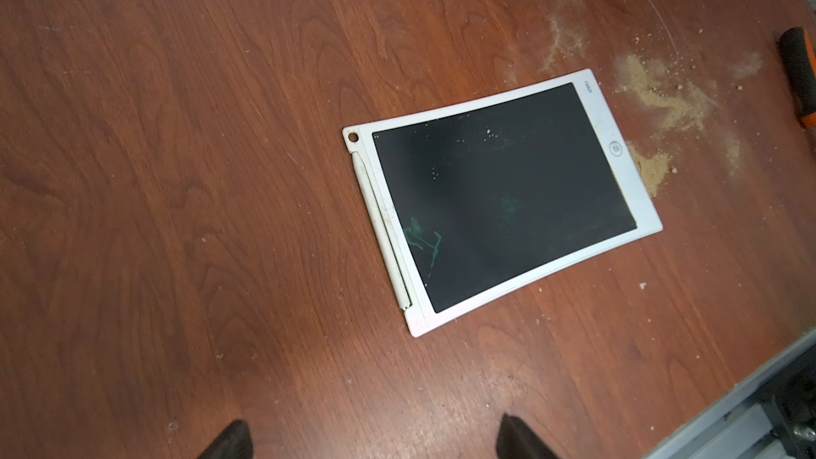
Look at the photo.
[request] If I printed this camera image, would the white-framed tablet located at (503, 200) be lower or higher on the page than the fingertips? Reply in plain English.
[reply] In the camera image, the white-framed tablet located at (503, 200) appears higher than the fingertips.
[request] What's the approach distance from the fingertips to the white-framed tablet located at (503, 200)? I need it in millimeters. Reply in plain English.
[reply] The remaining forward travel before the fingers are even with the white-framed tablet located at (503, 200) is 200 millimeters.
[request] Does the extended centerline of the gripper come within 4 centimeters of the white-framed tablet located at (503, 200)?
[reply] no
